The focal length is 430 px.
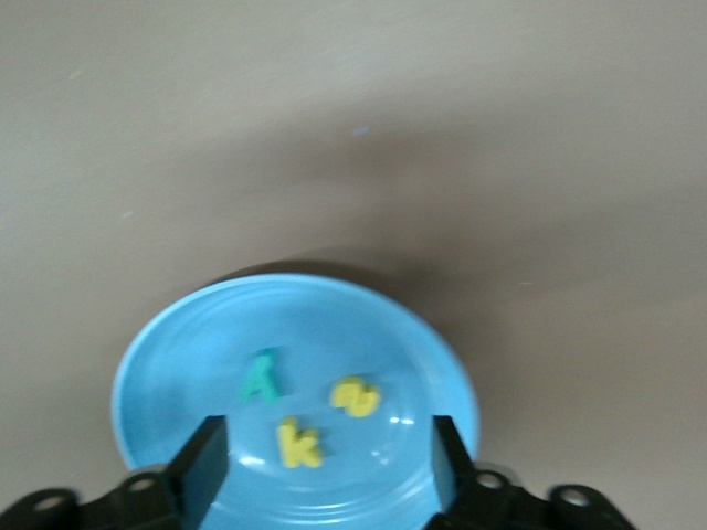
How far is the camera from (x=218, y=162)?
0.677 feet

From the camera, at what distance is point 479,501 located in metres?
0.10

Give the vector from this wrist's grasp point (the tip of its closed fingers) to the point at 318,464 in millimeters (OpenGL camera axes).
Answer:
(-13, -56, -95)

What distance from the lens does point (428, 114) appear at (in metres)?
0.20

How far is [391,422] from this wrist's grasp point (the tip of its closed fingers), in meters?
0.10

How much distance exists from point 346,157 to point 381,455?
0.582ft

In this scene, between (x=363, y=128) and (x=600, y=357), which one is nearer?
(x=363, y=128)

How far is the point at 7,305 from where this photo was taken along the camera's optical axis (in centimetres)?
23.6

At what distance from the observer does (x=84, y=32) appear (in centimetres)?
18.7

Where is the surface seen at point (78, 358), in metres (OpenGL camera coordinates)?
(-0.163, -0.052, -0.248)

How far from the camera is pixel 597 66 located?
0.618 ft

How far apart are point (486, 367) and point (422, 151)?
127 mm

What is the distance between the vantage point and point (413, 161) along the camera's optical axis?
0.20 metres

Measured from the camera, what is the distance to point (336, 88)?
0.636 ft

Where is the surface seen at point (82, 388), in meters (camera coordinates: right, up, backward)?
(-0.166, -0.071, -0.256)

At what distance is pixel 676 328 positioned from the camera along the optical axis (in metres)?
0.23

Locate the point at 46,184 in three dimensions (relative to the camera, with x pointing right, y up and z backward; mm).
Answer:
(-155, 42, -212)

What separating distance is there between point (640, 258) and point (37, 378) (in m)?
0.35

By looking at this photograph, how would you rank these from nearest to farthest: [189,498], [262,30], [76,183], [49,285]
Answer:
1. [189,498]
2. [262,30]
3. [76,183]
4. [49,285]

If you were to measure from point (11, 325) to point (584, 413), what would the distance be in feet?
1.11

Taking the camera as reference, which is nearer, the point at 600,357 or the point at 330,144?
the point at 330,144

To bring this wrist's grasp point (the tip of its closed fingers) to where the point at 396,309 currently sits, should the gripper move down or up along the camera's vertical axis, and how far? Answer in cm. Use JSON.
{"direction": "up", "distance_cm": 4.3}

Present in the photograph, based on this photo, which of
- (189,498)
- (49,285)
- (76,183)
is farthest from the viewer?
(49,285)

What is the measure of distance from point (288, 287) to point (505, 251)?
0.366 feet

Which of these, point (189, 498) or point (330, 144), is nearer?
point (189, 498)

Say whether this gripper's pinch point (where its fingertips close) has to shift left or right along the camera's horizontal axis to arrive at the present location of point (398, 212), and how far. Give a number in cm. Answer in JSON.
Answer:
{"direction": "right", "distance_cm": 3.1}

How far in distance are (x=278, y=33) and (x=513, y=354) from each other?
20.3 cm
